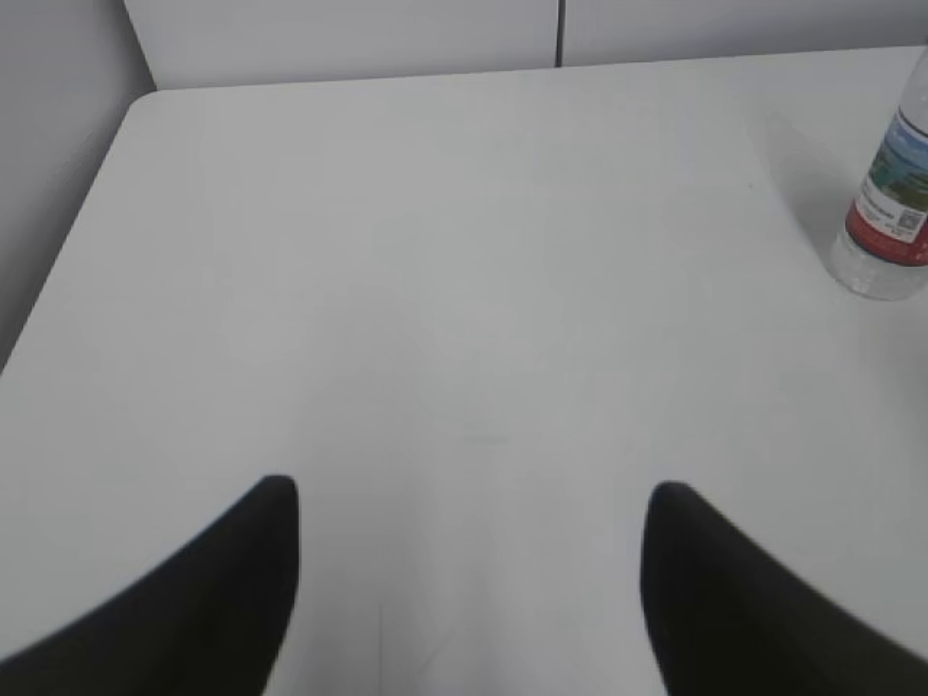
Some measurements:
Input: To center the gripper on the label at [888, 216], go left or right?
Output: The answer is right.
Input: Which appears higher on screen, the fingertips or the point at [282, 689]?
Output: The fingertips are higher in the camera image.
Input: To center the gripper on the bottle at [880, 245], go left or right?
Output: The answer is right.
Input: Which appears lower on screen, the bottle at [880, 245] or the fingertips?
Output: In the photo, the fingertips appear lower than the bottle at [880, 245].
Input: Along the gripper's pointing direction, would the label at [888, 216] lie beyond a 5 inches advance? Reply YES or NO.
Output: YES.
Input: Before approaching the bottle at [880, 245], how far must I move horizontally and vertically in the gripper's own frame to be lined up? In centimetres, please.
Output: It's 24.1 centimetres to the right and 3.3 centimetres down.
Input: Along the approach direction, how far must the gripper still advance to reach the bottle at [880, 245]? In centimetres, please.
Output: 31.6 centimetres along the approach axis.
